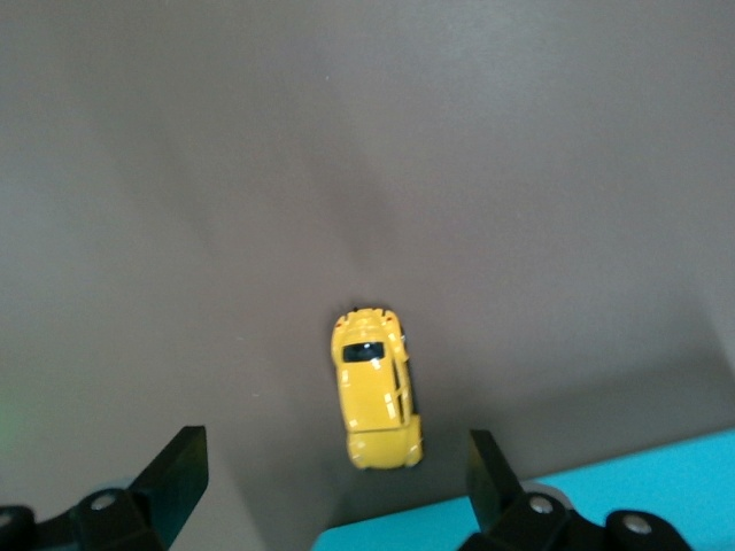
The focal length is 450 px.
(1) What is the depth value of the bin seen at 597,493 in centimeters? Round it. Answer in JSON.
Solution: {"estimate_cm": 25}
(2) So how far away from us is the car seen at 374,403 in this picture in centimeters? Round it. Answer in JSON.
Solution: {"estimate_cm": 26}
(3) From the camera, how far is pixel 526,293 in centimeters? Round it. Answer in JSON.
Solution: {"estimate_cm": 27}
